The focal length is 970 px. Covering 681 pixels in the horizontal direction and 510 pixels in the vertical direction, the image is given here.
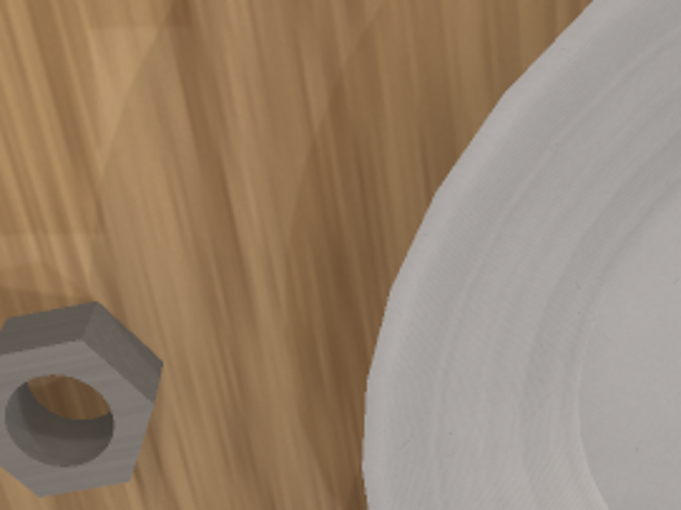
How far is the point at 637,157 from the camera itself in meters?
0.14

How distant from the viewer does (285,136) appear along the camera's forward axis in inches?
5.66

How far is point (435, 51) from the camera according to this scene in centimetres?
14.0

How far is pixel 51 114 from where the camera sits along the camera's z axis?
14.1 cm

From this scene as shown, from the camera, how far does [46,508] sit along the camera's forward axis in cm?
16.7

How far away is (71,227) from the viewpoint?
0.483 feet
